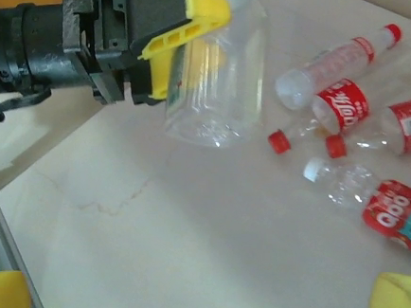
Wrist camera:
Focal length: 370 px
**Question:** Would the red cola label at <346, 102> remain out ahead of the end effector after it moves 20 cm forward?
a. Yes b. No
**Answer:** a.

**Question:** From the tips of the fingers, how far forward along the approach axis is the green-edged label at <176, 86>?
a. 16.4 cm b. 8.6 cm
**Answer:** a.

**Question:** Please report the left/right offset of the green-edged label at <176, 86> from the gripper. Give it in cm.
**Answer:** left 1.4 cm

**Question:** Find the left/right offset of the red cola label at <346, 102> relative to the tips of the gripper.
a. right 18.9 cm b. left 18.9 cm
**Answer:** a.

